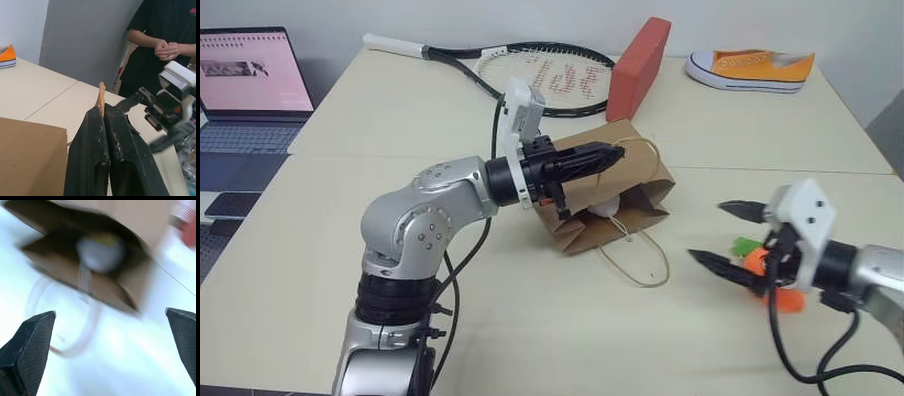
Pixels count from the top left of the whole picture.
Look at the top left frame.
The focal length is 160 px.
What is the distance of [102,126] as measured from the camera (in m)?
0.07

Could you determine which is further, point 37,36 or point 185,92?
point 37,36

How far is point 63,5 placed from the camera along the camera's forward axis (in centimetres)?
85.4

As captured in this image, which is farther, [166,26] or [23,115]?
[166,26]

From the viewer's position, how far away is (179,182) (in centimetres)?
33.3

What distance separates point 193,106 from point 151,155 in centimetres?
21.2

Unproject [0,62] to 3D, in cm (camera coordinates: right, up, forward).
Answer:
(-33.9, 12.2, 54.1)

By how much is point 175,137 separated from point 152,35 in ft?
2.64

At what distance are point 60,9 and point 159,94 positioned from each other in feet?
2.72

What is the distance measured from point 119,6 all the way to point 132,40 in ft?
0.64

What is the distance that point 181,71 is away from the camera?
0.20 meters

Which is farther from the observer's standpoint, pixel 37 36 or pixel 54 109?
pixel 37 36

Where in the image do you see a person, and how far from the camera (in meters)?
(171, 36), 0.882 meters

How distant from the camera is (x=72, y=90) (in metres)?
0.57

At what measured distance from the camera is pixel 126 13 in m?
0.91

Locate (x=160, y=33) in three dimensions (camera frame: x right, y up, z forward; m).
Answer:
(0.339, 0.351, 0.887)

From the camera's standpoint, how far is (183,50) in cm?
85.6

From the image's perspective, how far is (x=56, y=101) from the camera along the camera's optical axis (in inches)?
18.61
